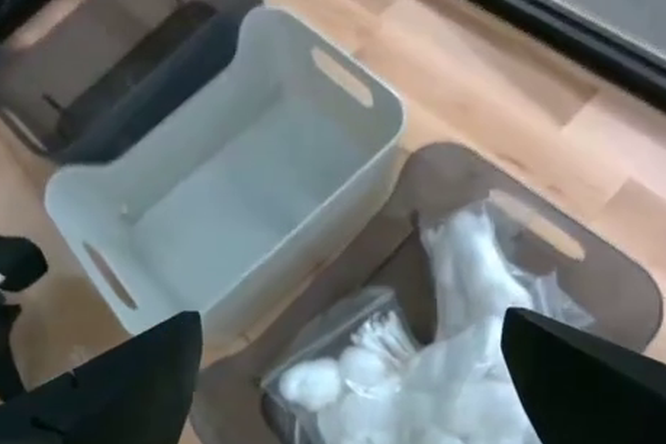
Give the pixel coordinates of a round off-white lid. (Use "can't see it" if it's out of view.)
can't see it
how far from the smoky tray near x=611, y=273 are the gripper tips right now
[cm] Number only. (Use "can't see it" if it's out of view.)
16.7
